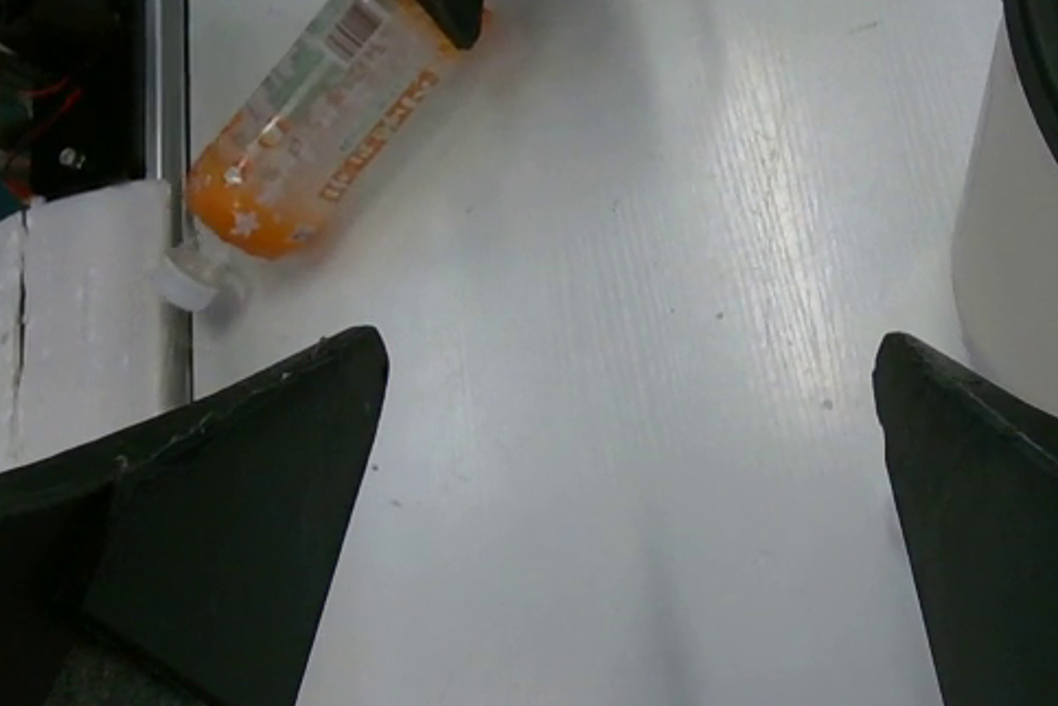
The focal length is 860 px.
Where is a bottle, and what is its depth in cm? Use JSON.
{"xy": [268, 183], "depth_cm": 41.1}
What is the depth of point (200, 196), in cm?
40.5
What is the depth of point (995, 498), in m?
0.095
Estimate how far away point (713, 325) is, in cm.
40.3
